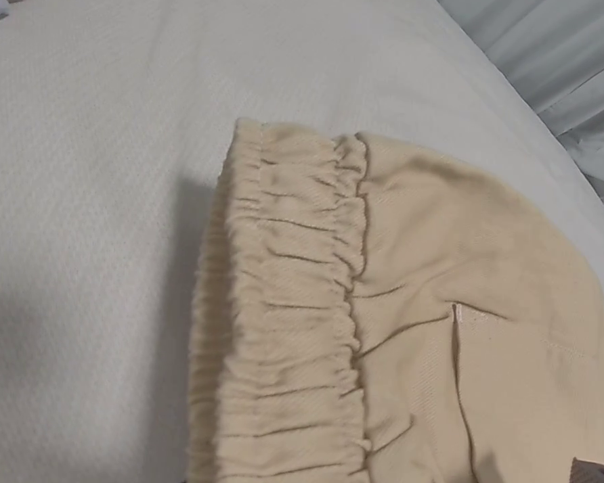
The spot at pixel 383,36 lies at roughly 31.0 cm from the camera.
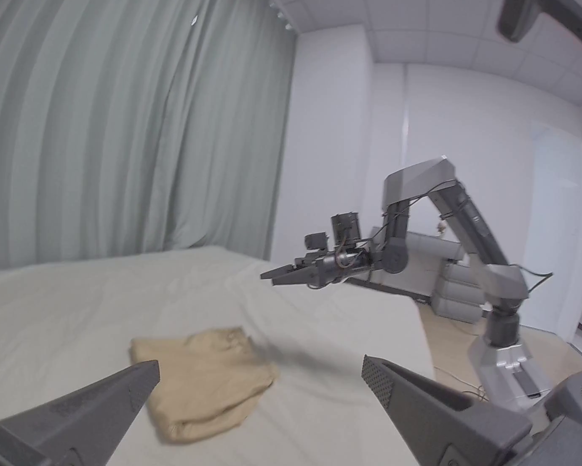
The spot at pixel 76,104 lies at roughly 63.3 cm from the camera.
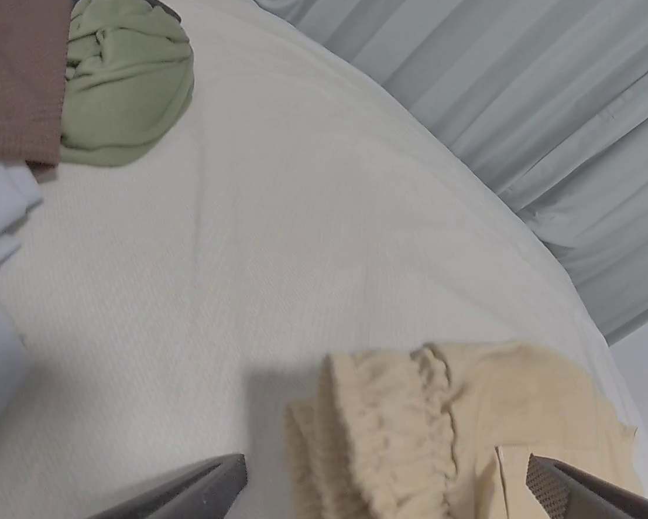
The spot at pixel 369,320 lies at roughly 14.8 cm from the camera.
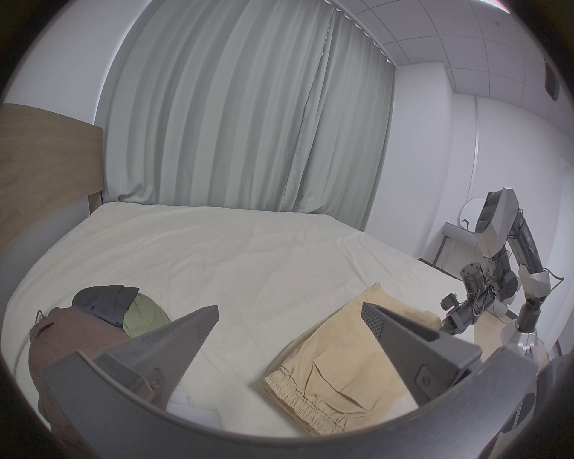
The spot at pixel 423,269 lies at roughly 74.4 cm from the camera.
